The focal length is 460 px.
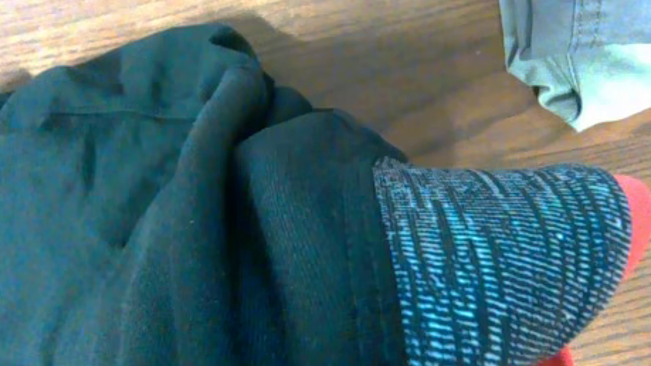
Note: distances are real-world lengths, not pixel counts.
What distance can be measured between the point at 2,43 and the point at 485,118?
28.9 cm

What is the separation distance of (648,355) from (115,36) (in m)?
0.333

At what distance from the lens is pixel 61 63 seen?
0.927ft

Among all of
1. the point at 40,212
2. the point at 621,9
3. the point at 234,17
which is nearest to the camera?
the point at 621,9

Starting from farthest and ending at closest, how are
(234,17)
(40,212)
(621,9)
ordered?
(234,17) → (40,212) → (621,9)

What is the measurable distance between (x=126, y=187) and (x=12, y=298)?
7.8 centimetres

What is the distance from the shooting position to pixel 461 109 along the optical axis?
24.1 centimetres

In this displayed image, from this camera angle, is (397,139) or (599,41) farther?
(397,139)

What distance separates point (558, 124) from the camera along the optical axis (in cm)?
23.2

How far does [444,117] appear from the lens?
0.793ft

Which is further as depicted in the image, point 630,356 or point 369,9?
point 369,9

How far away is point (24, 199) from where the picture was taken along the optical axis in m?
0.246

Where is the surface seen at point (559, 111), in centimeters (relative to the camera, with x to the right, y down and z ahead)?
(11.7, -3.6, 22.3)

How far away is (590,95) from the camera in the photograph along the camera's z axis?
0.696 ft

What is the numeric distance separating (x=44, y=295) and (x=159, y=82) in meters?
0.123

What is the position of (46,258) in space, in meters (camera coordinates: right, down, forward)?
(-0.139, 0.038, 0.235)

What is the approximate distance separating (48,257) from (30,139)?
6.8cm

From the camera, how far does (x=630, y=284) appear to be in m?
0.214

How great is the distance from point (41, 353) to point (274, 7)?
21.6 centimetres

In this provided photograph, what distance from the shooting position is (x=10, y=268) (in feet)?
0.780

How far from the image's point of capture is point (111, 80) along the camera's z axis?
266mm

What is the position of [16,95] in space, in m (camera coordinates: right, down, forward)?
(-0.174, -0.049, 0.269)
